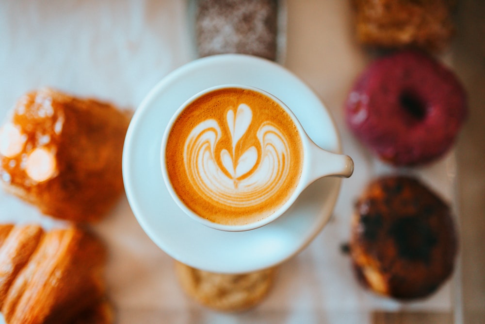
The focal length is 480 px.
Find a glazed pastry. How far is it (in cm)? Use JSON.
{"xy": [402, 239], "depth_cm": 40.1}
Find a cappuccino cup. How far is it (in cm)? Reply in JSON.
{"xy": [240, 157], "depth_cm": 28.6}
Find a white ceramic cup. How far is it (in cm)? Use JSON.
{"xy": [308, 173], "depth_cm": 27.8}
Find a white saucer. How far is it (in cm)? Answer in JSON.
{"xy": [185, 227], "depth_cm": 30.4}
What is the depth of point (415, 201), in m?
0.409
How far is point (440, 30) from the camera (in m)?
0.423
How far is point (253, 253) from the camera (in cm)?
30.2
